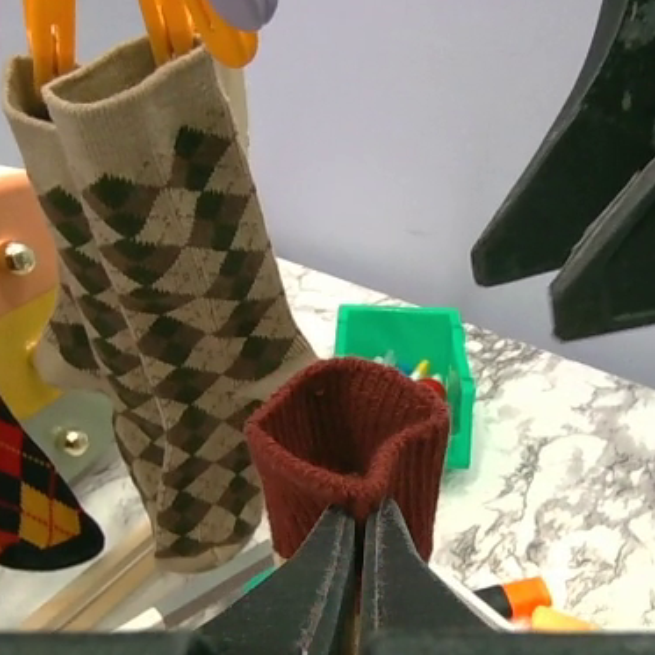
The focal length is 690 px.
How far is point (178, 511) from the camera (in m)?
0.38
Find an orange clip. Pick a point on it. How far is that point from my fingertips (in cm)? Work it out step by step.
Where the fingertips would meet: pixel (366, 516), depth ≈ 14.9 cm
Orange clip: pixel (46, 43), depth ≈ 25.8 cm
Forward = object depth - fingertip depth = 25.8 - 14.9 = 10.9 cm
Right of the fingertips ≈ -12.6 cm
Down from the fingertips ≈ -16.5 cm
Total distance = √(forward² + right² + down²) = √(10.9² + (-12.6)² + (-16.5)²) = 23.4 cm
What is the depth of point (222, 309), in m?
0.31
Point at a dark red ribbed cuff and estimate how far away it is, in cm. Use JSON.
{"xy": [350, 436], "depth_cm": 17.6}
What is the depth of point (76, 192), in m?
0.26
